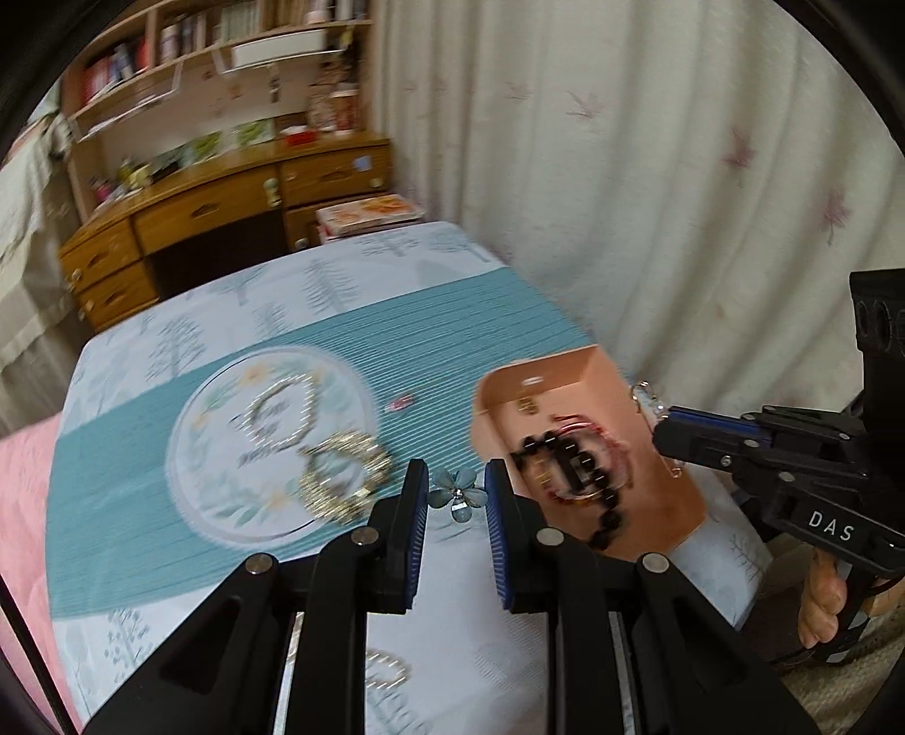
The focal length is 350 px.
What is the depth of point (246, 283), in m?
0.406
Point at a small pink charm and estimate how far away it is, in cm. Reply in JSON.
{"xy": [403, 401], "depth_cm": 29.5}
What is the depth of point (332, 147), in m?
0.807
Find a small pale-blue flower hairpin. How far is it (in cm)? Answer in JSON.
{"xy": [457, 488], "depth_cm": 12.8}
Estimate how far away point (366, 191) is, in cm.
95.2
